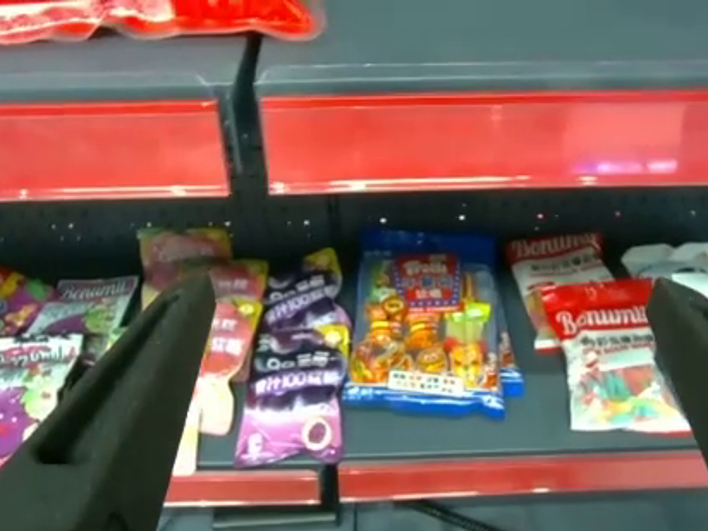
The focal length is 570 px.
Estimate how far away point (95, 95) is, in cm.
20.6
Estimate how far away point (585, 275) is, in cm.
61.5
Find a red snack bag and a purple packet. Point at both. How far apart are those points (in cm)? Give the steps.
Red snack bag: at (621, 397), depth ≈ 53.4 cm
Purple packet: at (299, 360), depth ≈ 56.8 cm
Gap across the image ≈ 31.0 cm
Depth gap = 56.8 − 53.4 = 3.4 cm
Distance = √(gap across the image² + depth gap²) = √(31.0² + 3.4²) = 31.2 cm
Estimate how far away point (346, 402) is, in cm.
52.8
